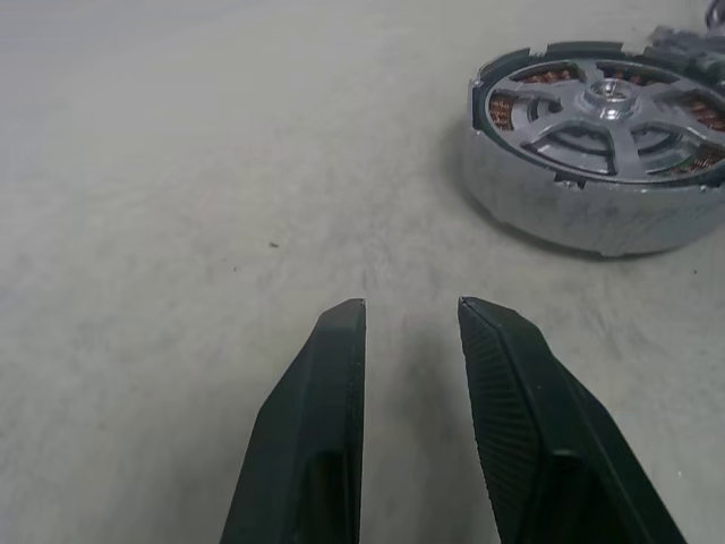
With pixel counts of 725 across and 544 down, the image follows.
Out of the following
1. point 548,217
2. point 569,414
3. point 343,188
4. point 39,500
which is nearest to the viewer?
point 569,414

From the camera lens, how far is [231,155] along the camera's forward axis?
159 mm

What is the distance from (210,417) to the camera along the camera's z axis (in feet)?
0.32

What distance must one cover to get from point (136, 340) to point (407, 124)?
0.12 metres

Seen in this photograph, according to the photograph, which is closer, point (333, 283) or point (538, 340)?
point (538, 340)

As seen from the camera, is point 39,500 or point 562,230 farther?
point 562,230

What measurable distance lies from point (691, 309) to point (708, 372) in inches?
0.68

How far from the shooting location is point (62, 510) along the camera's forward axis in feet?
0.28

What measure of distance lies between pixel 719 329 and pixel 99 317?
0.15 m

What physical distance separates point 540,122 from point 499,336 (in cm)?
7.1

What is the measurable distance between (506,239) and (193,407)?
9.2cm

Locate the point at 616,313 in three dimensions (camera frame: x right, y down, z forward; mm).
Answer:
(63, 10, 109)

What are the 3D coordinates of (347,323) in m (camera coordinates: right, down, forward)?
(-0.003, 0.009, 0.084)

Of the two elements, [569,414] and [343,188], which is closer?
[569,414]

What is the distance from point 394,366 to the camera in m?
0.10

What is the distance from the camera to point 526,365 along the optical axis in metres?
0.07

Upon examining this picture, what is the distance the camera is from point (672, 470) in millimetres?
85

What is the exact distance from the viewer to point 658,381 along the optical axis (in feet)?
0.32

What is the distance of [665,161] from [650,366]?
5.0 centimetres

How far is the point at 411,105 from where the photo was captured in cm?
17.3

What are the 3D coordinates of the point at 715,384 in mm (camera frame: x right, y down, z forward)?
(77, 24, 96)

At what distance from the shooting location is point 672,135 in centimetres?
11.3

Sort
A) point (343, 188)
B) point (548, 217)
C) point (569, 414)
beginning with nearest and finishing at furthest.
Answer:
point (569, 414)
point (548, 217)
point (343, 188)
